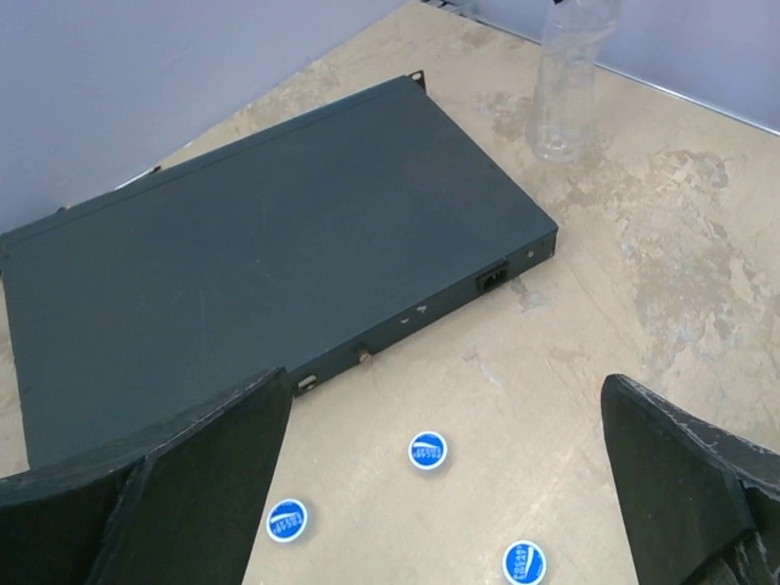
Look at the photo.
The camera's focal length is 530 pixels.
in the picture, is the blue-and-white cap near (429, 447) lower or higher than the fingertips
Lower
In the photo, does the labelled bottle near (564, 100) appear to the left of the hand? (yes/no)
No
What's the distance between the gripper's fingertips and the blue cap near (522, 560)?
257 mm
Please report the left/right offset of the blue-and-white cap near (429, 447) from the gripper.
Left by 23 mm
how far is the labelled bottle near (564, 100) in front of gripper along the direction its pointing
406 mm
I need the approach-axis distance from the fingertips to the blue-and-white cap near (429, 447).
97 mm
